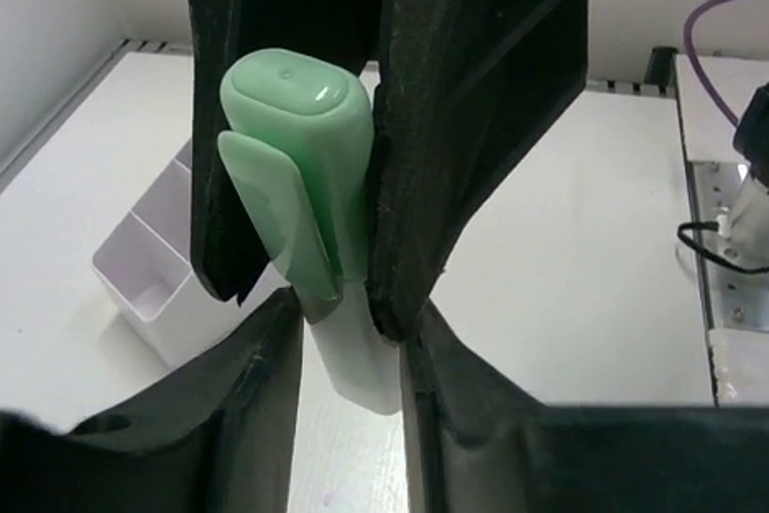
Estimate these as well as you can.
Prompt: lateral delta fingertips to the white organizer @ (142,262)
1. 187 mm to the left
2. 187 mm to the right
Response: 1

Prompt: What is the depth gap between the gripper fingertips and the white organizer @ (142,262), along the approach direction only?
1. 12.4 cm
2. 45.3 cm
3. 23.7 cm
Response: 3

